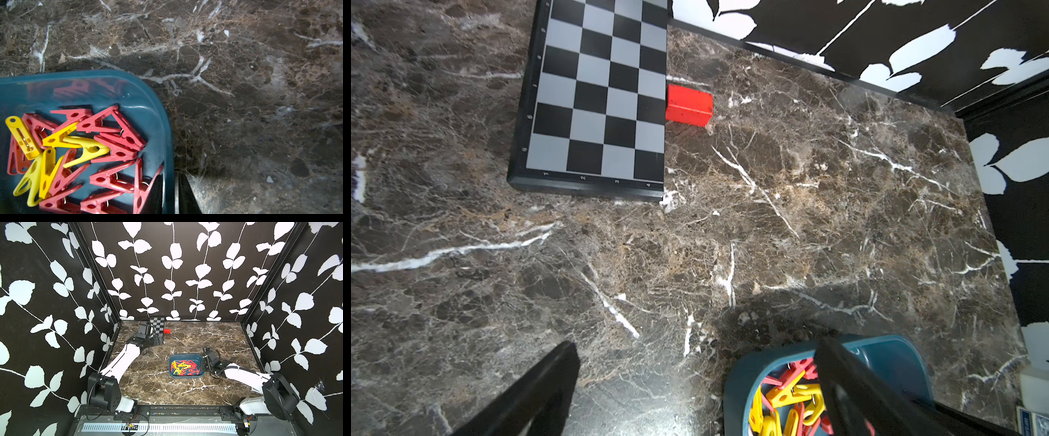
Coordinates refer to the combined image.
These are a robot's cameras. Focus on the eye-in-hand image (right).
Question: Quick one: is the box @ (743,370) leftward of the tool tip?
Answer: No.

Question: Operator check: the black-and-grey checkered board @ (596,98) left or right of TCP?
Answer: The black-and-grey checkered board @ (596,98)? left.

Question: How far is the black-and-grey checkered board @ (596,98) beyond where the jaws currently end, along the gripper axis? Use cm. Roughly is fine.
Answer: The black-and-grey checkered board @ (596,98) is 22 cm ahead.

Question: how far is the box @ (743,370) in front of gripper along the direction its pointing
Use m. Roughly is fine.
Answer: 0.09 m along the approach axis.

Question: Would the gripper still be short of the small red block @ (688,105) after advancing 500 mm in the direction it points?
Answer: No.

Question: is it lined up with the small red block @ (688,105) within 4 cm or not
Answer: No.

